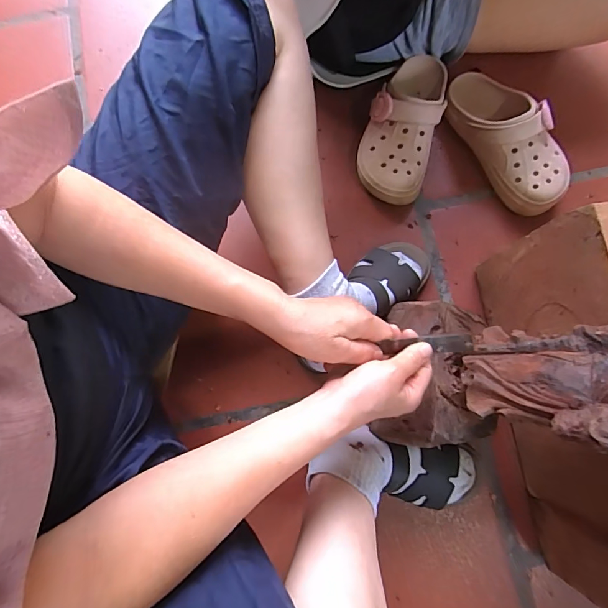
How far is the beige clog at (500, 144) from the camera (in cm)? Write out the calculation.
Edge pixels: (464, 73), (553, 207)
Physical size: about 24.1 cm
Apparent size = sqrt((553 - 464)^2 + (207 - 73)^2) = 161 px
Focal length: about 390 px
Distance from the camera = focal length * physical size / apparent size = 390 * 24.1 / 161 = 58.4 cm
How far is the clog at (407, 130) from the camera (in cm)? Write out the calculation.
Edge pixels: (427, 54), (382, 201)
Physical size: about 23.4 cm
Apparent size = sqrt((427 - 382)^2 + (201 - 54)^2) = 154 px
Distance from the camera = focal length * physical size / apparent size = 390 * 23.4 / 154 = 59.3 cm
